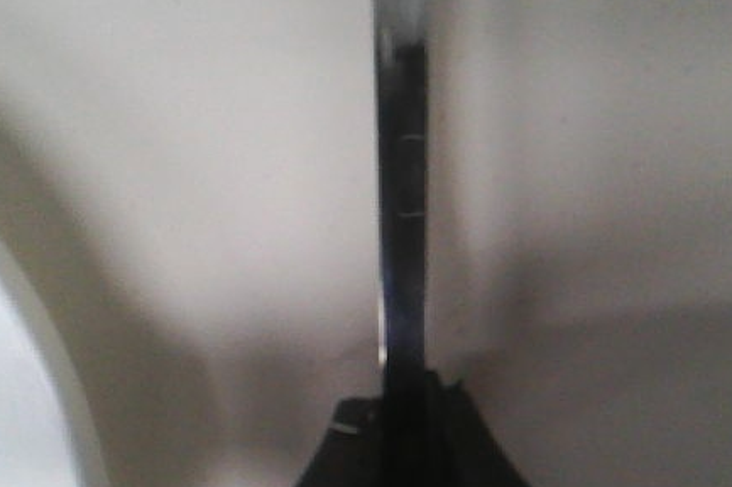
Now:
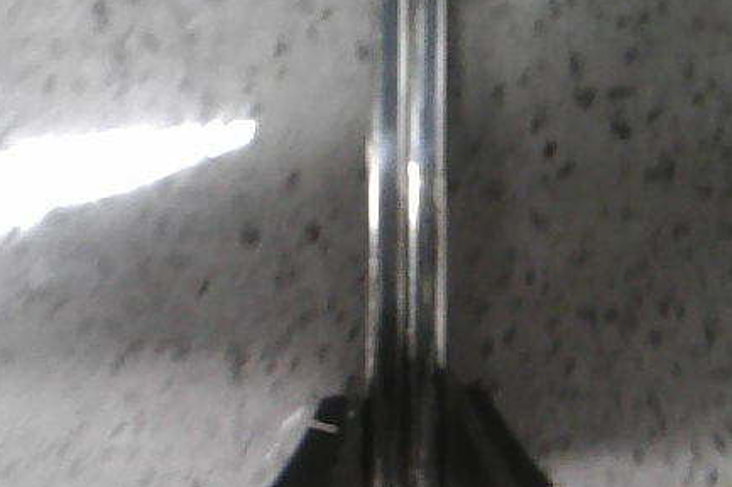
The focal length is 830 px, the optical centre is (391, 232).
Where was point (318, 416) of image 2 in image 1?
on the gripper
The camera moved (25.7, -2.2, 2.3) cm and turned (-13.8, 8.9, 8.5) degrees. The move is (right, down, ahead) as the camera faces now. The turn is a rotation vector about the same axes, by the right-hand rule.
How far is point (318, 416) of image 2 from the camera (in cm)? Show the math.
Match in image 1: it moves with the camera, so can't triangulate
Depth ≈ 10.6 cm
